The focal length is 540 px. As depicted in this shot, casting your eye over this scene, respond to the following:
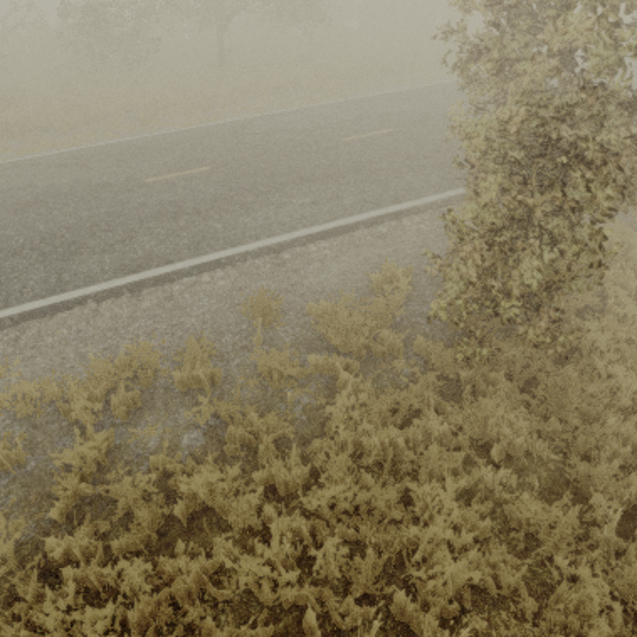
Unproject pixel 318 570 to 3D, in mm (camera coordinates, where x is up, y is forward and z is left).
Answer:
(-2292, 5442, 24)

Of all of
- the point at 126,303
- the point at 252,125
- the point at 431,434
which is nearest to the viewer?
the point at 431,434

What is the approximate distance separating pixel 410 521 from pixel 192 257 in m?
5.54

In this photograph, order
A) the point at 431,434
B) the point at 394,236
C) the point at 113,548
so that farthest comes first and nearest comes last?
the point at 394,236 > the point at 431,434 > the point at 113,548

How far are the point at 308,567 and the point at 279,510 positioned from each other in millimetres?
619

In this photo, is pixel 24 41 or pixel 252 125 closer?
pixel 252 125

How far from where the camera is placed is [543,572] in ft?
17.8

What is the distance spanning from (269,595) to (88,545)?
188 centimetres

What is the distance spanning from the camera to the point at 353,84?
18.5m

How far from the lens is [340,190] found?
35.9 ft

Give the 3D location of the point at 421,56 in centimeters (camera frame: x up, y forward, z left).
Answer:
(1064, 2068, -414)

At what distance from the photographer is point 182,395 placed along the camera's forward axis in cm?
689

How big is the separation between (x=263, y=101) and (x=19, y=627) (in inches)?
609

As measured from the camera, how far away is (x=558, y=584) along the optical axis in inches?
211

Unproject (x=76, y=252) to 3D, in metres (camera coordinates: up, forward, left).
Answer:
(1.18, 9.22, 4.30)

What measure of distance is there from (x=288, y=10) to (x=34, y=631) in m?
21.5

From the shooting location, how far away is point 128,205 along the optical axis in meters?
10.5

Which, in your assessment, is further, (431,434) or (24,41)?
(24,41)

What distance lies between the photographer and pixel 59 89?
18.8 metres

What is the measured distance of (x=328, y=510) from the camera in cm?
561

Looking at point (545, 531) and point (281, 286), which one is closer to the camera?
point (545, 531)

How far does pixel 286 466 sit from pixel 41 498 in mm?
2600

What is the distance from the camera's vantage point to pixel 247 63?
19.9 meters
